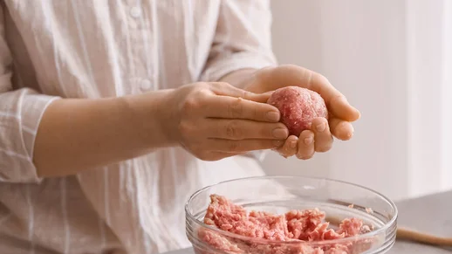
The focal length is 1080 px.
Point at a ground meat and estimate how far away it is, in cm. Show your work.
Pixel: (277, 249)
Edge pixels: (197, 249), (368, 247)
Apparent size = √((368 - 197)² + (249 - 247)²) = 171 px
True size ≈ 17.1 cm
Depth = focal length × true size / apparent size = 1080 × 17.1 / 171 = 108.0 cm
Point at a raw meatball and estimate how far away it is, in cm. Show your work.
Pixel: (297, 107)
Edge pixels: (270, 97), (326, 118)
Apparent size = √((326 - 270)² + (118 - 97)²) = 60 px
True size ≈ 6.3 cm
Depth = focal length × true size / apparent size = 1080 × 6.3 / 60 = 113.4 cm
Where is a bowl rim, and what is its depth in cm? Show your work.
Pixel: (292, 243)
Edge pixels: (184, 209), (397, 218)
Apparent size = √((397 - 184)² + (218 - 209)²) = 213 px
True size ≈ 21.9 cm
Depth = focal length × true size / apparent size = 1080 × 21.9 / 213 = 111.0 cm
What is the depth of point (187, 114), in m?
1.17
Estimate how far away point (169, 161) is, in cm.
145.4
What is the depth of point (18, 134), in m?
1.30
